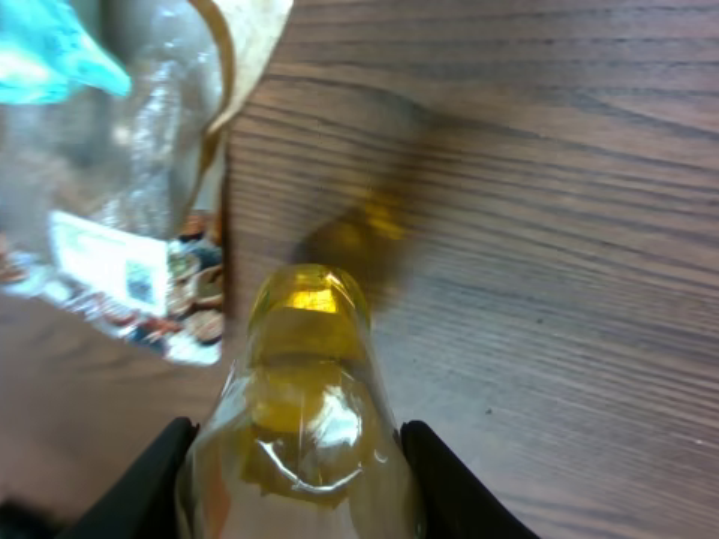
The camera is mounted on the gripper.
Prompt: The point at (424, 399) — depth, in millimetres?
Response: I'd say 223 millimetres.

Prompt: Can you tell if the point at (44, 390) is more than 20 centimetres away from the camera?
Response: yes

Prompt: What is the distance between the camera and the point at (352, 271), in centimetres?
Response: Close to 20.7 centimetres.

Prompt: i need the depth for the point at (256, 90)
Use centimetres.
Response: 18.6 centimetres, roughly.

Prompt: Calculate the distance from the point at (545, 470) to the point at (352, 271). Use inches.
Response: Straight line: 4.8 inches.

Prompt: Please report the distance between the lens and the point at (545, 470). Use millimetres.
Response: About 220 millimetres.

